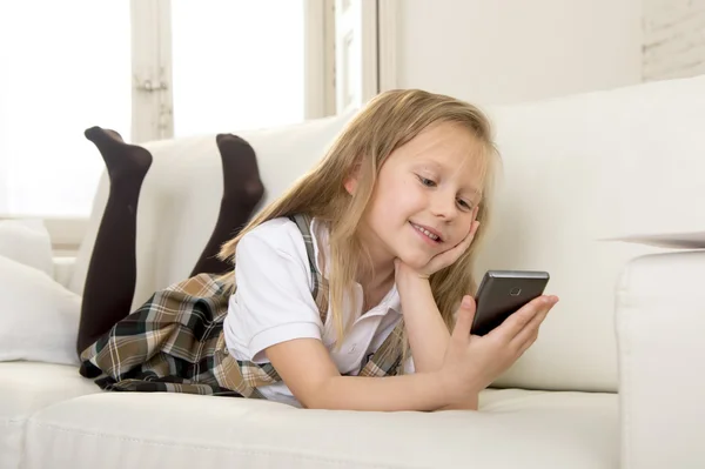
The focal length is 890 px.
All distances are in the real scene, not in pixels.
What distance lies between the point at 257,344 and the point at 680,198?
67 centimetres

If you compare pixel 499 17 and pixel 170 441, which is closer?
pixel 170 441

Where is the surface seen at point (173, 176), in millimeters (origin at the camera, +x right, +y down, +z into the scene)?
(-427, -137, 2123)

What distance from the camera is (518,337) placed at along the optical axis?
3.50 feet

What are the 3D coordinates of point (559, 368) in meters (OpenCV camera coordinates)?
(0.33, 0.21, 1.42)

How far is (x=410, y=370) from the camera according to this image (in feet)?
4.81

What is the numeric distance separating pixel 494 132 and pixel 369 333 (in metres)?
0.40

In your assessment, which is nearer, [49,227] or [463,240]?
[463,240]

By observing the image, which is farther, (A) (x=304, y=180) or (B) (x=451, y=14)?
(B) (x=451, y=14)

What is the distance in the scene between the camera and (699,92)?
141cm

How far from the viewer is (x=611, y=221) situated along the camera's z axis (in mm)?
1412

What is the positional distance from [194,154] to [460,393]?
1.21 m

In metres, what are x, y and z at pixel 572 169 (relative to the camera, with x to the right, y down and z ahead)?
(0.36, -0.11, 1.47)

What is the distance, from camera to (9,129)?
139 inches

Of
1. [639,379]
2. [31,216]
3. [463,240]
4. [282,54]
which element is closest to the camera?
[639,379]

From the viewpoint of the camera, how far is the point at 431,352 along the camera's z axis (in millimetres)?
1369

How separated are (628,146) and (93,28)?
279cm

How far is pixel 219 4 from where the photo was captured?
3.95 meters

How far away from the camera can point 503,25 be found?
371cm

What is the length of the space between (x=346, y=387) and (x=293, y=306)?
166 millimetres

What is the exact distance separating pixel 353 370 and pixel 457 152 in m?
0.39

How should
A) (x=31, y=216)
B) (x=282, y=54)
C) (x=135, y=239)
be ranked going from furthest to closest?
(x=282, y=54)
(x=31, y=216)
(x=135, y=239)

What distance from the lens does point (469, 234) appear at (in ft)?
4.56
